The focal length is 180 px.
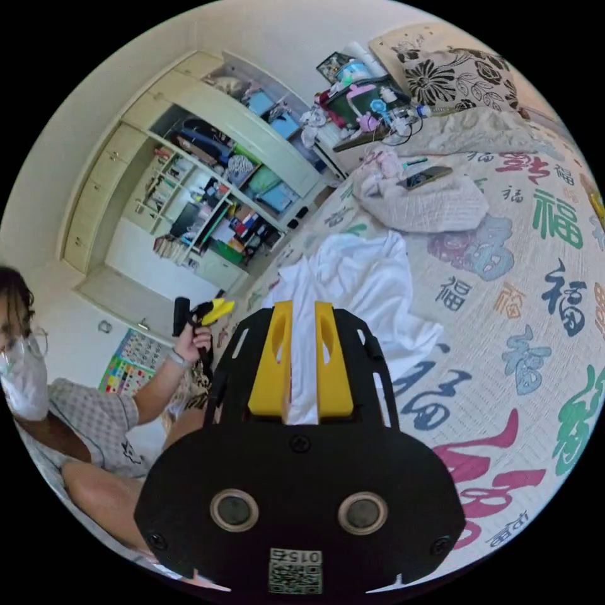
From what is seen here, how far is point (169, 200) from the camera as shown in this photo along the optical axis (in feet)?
5.408

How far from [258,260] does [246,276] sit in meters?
0.273

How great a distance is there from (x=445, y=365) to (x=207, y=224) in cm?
231.2

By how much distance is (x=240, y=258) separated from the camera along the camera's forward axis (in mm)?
2362

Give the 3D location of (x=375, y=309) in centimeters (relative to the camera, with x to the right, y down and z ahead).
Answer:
(12.3, 0.4, 29.3)

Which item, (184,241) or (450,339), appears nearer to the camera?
(450,339)

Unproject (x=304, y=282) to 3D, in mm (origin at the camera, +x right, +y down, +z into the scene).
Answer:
(0, -72, 502)

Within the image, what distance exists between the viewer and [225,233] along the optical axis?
2.086m

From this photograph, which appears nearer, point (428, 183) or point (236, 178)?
point (428, 183)

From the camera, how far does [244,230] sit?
2.208 metres

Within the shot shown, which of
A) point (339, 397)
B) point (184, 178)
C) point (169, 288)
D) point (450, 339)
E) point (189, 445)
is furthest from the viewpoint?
point (169, 288)

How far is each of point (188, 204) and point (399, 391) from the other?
259.5cm

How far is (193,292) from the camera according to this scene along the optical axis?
2627 millimetres

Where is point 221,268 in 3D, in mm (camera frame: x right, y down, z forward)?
(-1056, -495, 2090)

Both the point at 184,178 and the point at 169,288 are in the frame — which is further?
the point at 169,288

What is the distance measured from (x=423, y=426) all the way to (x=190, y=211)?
8.476 ft

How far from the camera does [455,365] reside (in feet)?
0.574

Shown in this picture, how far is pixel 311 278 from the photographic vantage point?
0.487 metres

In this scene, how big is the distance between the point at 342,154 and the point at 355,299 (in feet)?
4.285

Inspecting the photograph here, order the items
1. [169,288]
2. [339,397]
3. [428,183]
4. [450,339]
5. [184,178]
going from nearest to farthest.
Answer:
[339,397], [450,339], [428,183], [184,178], [169,288]

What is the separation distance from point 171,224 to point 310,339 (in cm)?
258.7

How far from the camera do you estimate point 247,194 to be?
1.790 m

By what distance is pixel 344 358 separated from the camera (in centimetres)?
7.8
